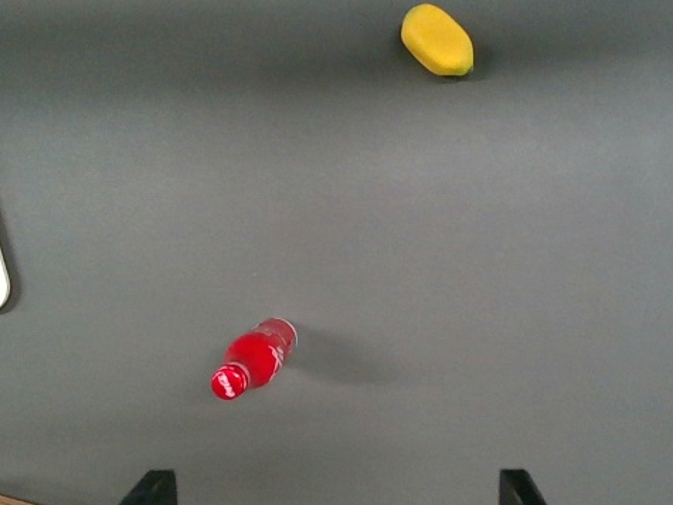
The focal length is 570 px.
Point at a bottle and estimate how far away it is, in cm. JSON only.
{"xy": [251, 359], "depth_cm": 49.1}
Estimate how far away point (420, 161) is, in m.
0.590
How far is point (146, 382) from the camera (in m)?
0.642
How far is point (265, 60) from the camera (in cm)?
58.0
